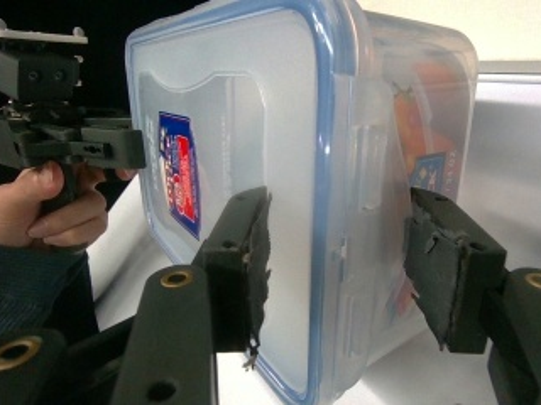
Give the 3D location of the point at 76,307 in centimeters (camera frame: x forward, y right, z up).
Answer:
(39.5, -19.9, -10.9)

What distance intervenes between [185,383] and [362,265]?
5.3cm

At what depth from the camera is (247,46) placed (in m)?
0.10

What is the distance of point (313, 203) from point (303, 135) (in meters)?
0.02

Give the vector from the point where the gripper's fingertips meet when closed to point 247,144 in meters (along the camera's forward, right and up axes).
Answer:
(0.002, -0.025, 0.024)

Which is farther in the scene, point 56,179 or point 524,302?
point 56,179

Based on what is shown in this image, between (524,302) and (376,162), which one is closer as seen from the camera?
(524,302)

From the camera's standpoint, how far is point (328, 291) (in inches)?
3.33

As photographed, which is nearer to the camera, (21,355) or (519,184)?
(21,355)

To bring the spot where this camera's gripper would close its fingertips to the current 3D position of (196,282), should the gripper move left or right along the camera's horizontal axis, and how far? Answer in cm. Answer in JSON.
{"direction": "left", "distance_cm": 3.1}

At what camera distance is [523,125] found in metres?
0.16

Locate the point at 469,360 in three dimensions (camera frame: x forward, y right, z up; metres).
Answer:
(0.130, 0.073, -0.059)

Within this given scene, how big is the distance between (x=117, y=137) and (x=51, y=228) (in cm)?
10.6

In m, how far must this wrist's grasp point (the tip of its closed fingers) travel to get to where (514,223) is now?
0.09

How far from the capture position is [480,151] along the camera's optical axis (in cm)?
16.5

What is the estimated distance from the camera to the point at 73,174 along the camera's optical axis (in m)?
0.27

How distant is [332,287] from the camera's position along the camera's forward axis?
85mm

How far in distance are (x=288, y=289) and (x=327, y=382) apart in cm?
2.5

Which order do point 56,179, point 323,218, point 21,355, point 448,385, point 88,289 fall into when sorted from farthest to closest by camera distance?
point 88,289 > point 56,179 > point 448,385 > point 323,218 > point 21,355

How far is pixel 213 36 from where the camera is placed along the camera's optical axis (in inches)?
4.79

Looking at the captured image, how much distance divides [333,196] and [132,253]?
356 millimetres

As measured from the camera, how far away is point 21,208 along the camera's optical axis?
270mm

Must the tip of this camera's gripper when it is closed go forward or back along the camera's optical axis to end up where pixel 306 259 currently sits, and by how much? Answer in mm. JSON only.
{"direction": "back", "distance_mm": 23}

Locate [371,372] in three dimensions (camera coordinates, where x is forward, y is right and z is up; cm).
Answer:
(15.4, 4.3, -7.3)

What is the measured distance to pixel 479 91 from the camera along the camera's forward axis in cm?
18.2

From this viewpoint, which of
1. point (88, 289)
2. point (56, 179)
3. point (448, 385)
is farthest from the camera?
point (88, 289)

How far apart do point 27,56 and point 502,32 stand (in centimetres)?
29.6
